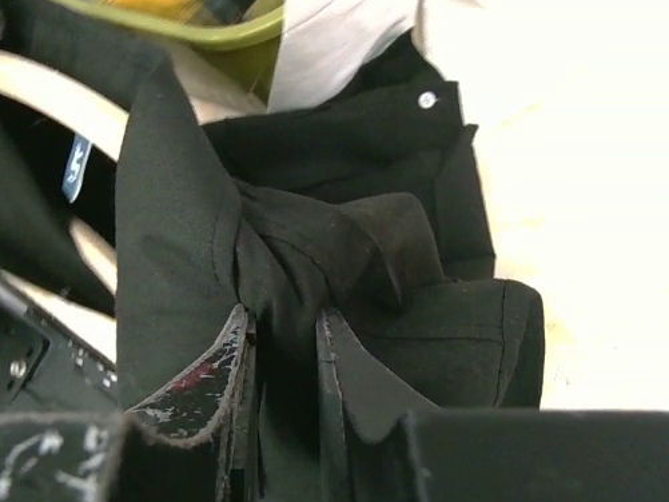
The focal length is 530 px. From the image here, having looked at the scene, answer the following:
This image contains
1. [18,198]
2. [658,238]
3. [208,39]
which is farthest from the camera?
[658,238]

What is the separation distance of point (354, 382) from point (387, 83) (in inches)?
14.64

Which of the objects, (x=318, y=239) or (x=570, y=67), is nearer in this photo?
(x=318, y=239)

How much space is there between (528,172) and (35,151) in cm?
34.2

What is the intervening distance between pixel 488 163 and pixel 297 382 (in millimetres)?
337

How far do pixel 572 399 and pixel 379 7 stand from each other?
30.8 cm

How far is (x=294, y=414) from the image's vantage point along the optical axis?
133 millimetres

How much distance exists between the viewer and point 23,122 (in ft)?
0.818

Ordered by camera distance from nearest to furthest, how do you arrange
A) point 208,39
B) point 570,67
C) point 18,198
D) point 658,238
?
point 18,198 → point 208,39 → point 658,238 → point 570,67

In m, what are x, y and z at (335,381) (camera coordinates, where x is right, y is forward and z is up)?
(0.000, 0.093, -0.023)

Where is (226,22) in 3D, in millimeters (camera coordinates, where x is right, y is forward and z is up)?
(-81, 383, 170)

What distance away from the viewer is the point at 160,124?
15.3 centimetres

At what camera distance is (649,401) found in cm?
36.0

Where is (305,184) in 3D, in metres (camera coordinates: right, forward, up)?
(-0.024, 0.426, 0.054)

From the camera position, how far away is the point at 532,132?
421mm

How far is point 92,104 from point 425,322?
0.470 feet

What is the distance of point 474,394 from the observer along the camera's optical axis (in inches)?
7.02

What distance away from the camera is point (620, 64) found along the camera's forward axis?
417 millimetres

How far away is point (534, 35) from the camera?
0.418 meters

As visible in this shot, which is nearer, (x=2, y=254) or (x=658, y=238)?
(x=2, y=254)

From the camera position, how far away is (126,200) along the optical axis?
0.514 feet

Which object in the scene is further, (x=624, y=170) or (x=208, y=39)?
(x=624, y=170)

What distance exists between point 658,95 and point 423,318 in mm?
334
